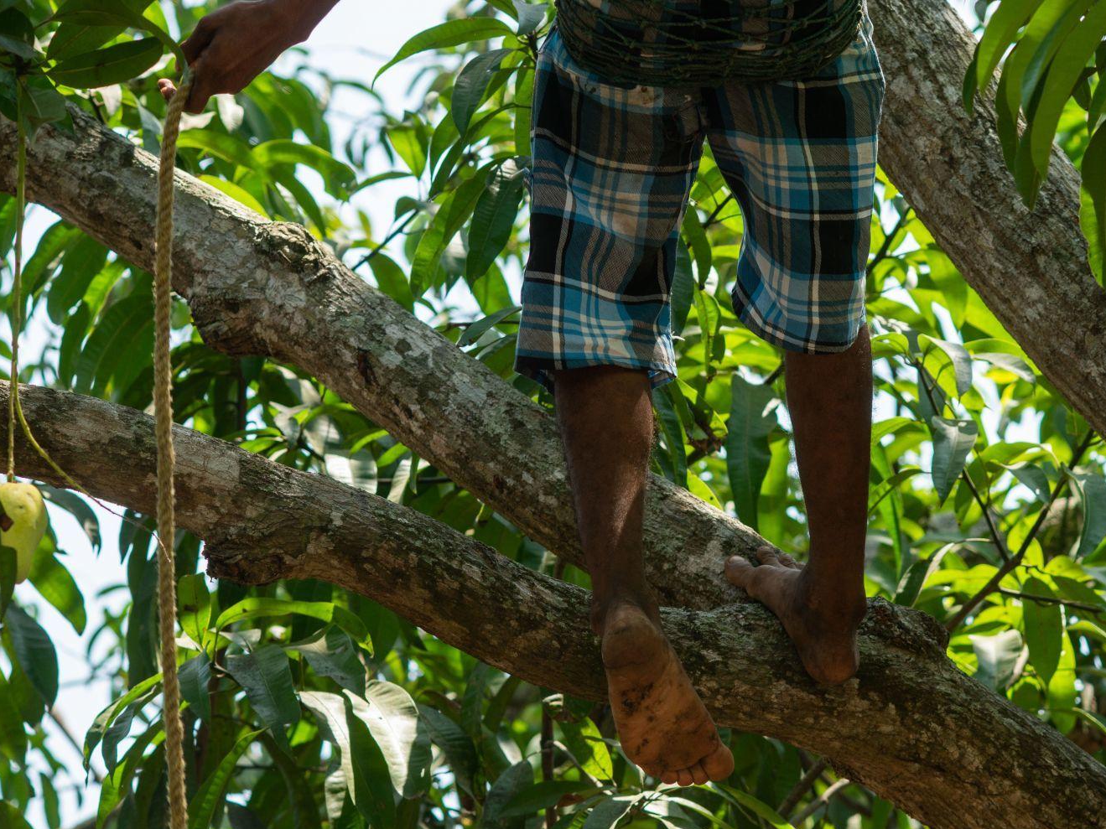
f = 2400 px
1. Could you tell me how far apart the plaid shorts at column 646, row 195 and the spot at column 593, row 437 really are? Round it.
30 cm
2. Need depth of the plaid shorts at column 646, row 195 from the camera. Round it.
289 cm
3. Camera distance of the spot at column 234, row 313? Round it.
307 cm
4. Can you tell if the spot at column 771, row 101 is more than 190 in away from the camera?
No
